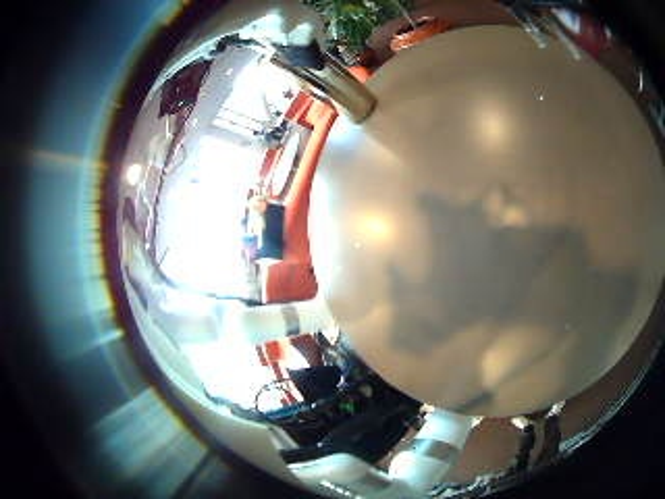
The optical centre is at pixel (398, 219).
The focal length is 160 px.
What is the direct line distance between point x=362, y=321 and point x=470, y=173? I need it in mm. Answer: The vector from point x=362, y=321 to point x=470, y=173 has a length of 319 mm.
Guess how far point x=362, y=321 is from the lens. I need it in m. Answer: The depth of point x=362, y=321 is 0.27 m.
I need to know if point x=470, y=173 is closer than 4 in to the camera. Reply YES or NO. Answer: NO.
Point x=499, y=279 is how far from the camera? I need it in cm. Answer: The distance between the lens and point x=499, y=279 is 16 cm.
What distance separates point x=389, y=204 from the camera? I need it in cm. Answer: From where the picture was taken, point x=389, y=204 is about 27 cm away.
